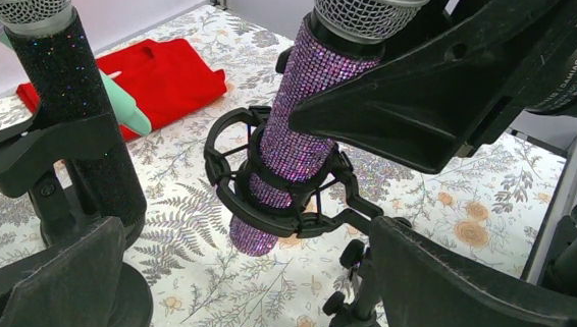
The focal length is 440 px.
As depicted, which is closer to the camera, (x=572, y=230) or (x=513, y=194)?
(x=572, y=230)

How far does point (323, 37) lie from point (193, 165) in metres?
0.41

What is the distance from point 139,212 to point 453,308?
305mm

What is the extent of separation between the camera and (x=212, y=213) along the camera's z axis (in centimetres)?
51.2

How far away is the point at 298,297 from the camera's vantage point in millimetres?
447

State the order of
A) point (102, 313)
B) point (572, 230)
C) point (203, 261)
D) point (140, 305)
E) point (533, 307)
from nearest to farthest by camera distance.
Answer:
1. point (533, 307)
2. point (102, 313)
3. point (140, 305)
4. point (203, 261)
5. point (572, 230)

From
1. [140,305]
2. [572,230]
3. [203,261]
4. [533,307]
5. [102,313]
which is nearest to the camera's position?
[533,307]

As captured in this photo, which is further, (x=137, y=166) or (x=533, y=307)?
(x=137, y=166)

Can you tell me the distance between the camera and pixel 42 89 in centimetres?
24.3

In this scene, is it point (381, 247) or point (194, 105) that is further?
point (194, 105)

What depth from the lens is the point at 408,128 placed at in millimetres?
215

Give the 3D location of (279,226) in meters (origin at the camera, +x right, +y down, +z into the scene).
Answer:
(-0.005, 0.036, 0.253)

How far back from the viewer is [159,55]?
2.226 ft

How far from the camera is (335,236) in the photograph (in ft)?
1.67

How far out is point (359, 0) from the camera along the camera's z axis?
0.568 feet

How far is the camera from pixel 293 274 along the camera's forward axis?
18.34 inches

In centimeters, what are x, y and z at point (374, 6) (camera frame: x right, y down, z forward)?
(3.3, -6.1, 17.4)

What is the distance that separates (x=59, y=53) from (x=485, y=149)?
59.2 cm

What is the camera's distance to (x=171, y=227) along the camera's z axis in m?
0.49

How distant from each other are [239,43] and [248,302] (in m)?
0.52

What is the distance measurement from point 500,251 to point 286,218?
0.37m

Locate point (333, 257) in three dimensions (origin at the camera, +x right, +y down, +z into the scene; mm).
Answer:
(49, 103, 488)

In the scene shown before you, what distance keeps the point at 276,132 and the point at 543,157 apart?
0.57 meters
